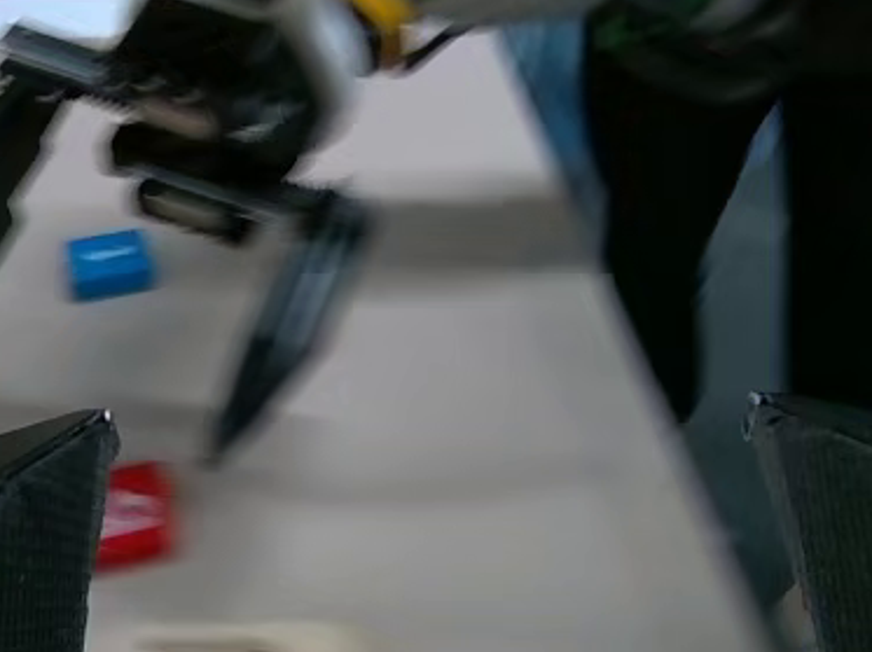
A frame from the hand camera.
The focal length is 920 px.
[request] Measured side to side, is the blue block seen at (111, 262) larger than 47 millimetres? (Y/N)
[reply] N
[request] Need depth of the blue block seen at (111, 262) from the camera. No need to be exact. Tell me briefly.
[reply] The blue block seen at (111, 262) is at a depth of 327 millimetres.
